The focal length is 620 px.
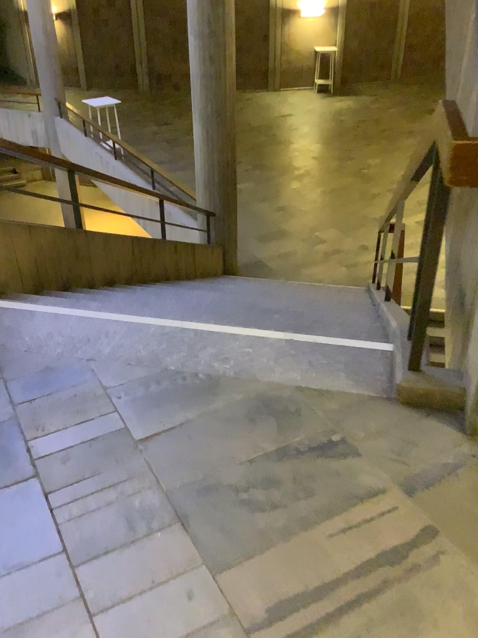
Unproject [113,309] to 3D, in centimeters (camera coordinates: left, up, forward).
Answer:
(58, 4, 283)

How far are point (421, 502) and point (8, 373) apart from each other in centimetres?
149

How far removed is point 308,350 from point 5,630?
1.38 meters

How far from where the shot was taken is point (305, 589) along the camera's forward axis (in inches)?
59.7

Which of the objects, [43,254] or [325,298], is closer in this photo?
[43,254]

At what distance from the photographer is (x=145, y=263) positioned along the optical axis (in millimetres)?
4670

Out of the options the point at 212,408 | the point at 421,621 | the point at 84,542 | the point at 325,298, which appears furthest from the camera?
the point at 325,298

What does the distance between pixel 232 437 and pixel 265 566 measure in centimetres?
48

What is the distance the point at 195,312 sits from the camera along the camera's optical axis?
9.83 feet

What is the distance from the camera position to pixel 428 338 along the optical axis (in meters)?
2.36

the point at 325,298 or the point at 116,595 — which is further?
the point at 325,298

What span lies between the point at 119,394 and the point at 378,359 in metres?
0.96

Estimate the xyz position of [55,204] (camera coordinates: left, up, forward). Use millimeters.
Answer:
(1094, 679, 3633)

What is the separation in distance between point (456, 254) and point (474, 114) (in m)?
0.55

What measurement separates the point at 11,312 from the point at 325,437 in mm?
1491

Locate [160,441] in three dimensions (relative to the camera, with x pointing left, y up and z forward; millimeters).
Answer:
(252, -388, 1961)

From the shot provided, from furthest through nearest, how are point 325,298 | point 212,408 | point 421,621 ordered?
point 325,298 → point 212,408 → point 421,621

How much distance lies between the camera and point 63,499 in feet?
5.74

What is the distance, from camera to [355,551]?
1609 millimetres

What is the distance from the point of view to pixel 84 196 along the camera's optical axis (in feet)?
13.7

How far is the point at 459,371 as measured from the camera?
2.19m

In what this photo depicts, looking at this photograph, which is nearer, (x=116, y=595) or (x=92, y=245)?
(x=116, y=595)

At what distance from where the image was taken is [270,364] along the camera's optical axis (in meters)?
2.29
